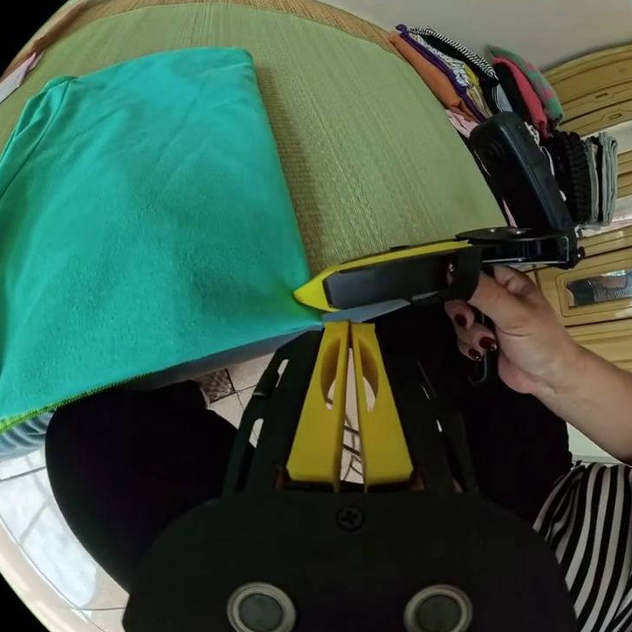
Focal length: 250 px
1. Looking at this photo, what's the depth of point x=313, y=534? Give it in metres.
0.041
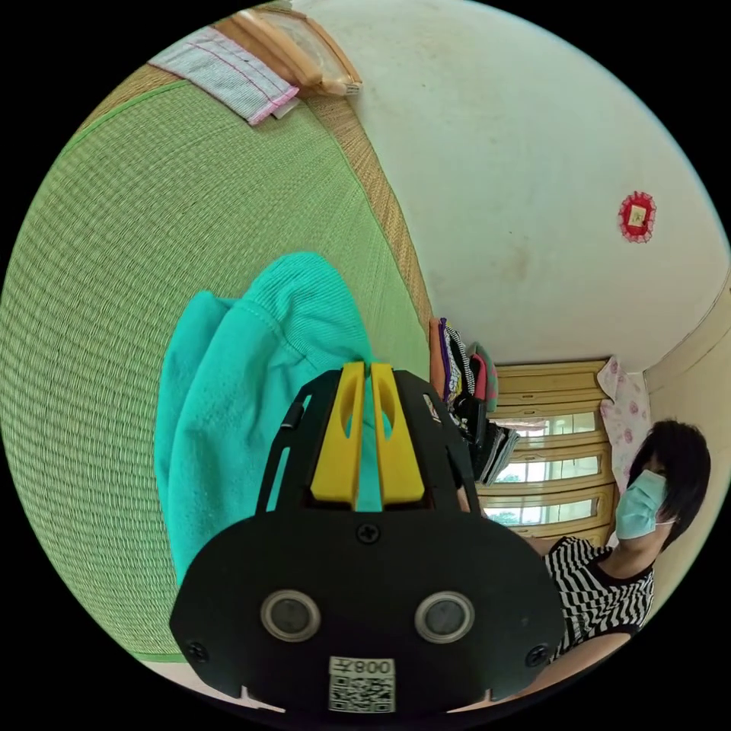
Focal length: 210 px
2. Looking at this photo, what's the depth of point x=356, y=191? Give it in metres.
0.470
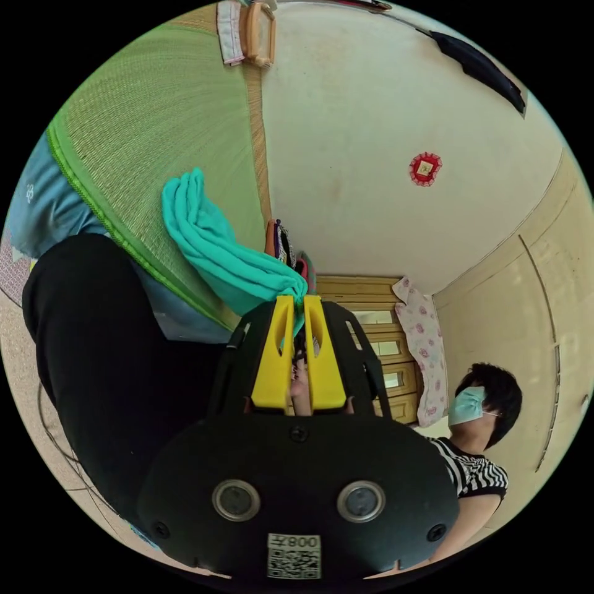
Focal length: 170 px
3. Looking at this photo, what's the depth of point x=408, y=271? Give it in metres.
2.738
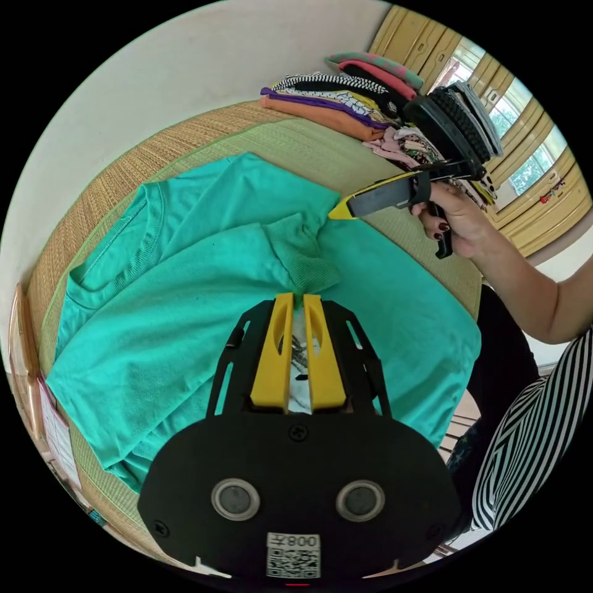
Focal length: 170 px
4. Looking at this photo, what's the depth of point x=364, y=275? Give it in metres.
0.320
